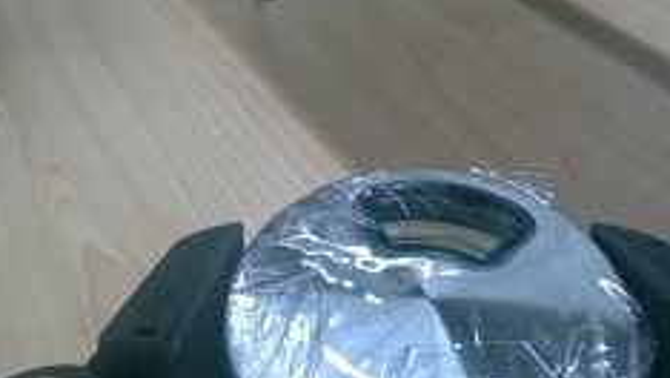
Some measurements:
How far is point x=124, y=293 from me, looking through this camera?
It's about 33.0 cm away.
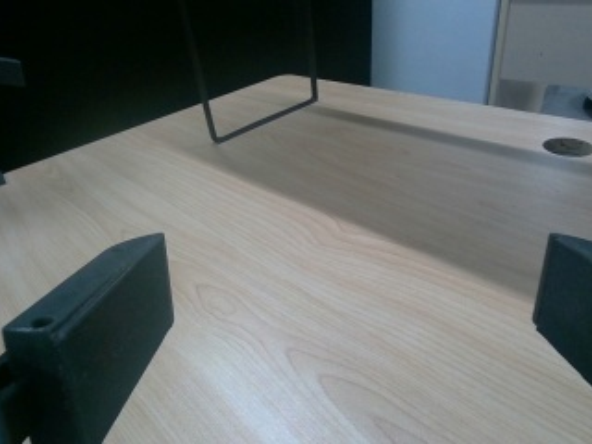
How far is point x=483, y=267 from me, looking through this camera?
It's about 31.7 cm away.
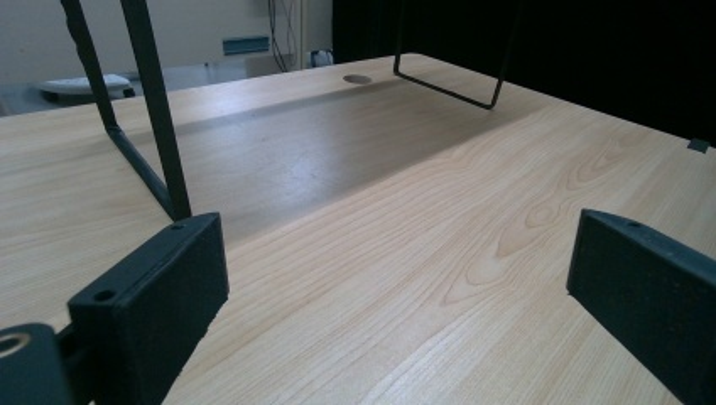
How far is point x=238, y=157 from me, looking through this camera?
It's about 43.3 cm away.
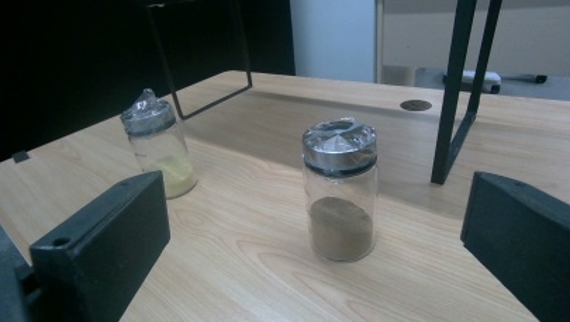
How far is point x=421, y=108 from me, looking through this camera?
It's about 55.3 cm away.
